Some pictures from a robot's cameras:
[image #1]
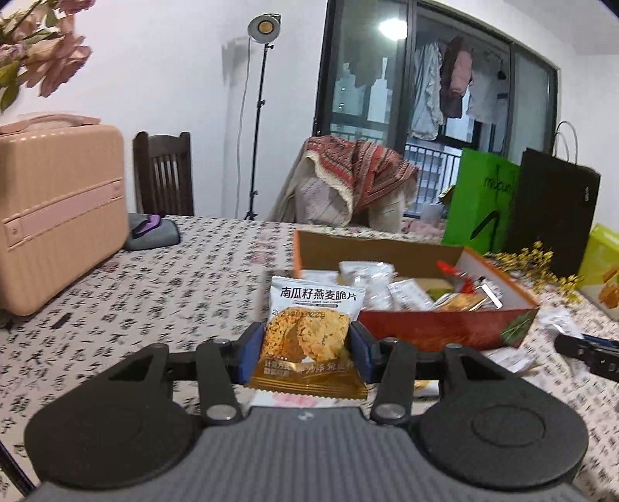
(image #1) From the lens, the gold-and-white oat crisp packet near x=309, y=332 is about 14cm away.
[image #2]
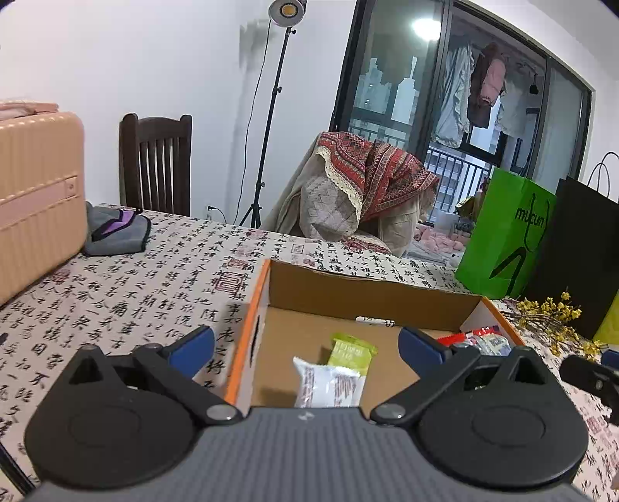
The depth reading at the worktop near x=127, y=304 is 32cm.
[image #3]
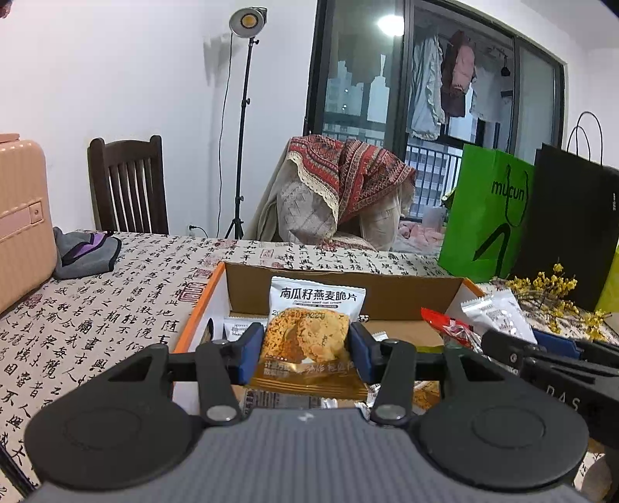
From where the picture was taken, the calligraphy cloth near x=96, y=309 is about 31cm away.
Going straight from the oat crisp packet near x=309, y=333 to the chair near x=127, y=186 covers 92cm.
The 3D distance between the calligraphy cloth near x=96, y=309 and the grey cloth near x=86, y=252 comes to 19cm.
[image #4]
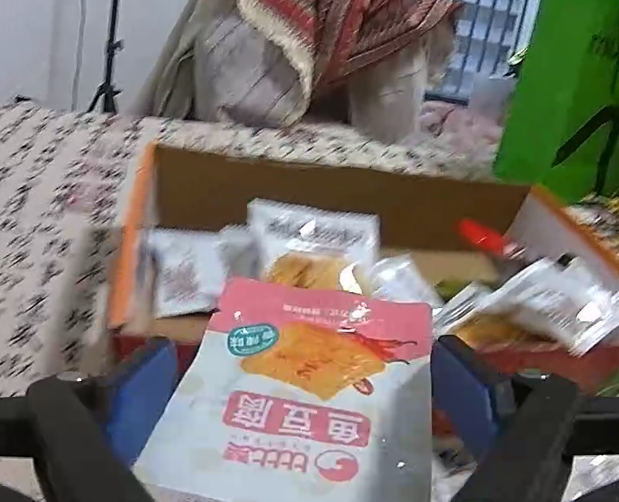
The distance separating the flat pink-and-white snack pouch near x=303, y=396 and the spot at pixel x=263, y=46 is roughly 106cm.
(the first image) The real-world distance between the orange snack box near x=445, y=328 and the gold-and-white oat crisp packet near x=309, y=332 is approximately 21cm.
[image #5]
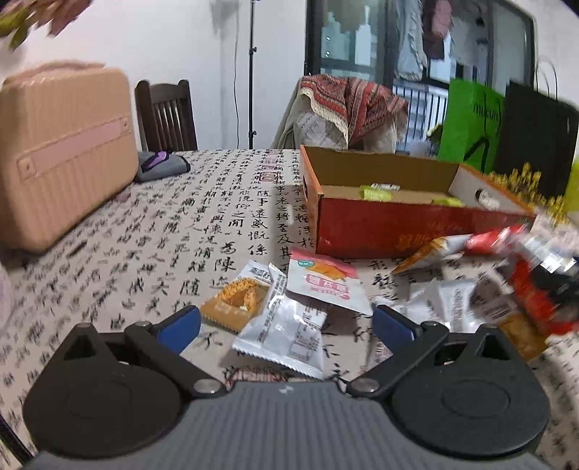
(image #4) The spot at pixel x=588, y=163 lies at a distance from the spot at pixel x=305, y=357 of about 63cm.
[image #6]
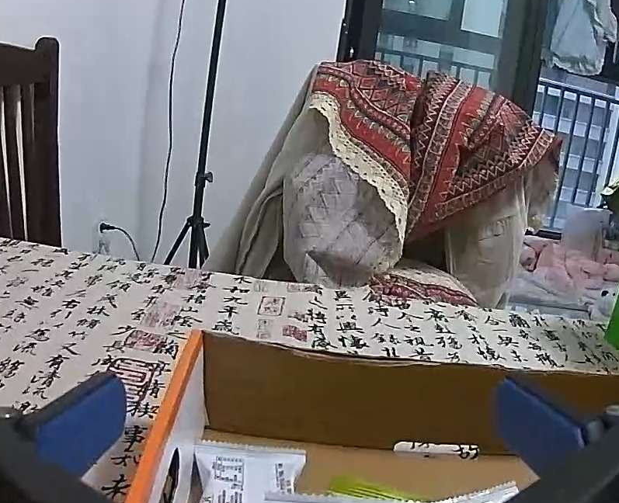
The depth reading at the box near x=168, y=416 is 25cm.
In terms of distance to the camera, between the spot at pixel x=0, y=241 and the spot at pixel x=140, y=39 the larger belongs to the spot at pixel x=140, y=39.
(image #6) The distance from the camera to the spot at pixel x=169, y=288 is 56cm.
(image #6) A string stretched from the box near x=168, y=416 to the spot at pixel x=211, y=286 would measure 34cm.
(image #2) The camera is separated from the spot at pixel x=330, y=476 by 4cm.
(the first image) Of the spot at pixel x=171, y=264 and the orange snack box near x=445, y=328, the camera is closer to the orange snack box near x=445, y=328.
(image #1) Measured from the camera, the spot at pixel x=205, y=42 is 106cm away.
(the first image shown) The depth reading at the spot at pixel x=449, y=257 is 50cm.
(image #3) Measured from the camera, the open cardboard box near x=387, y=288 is 36cm away.
